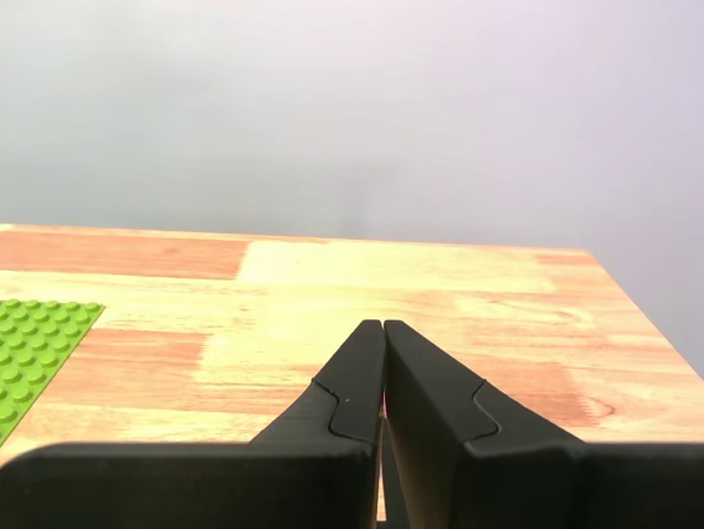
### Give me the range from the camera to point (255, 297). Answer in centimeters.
42 cm

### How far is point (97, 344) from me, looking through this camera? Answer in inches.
14 in

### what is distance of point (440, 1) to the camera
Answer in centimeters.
51 cm

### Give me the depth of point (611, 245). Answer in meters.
0.64 m

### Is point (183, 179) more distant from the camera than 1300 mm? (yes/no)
No

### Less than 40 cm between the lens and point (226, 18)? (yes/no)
No

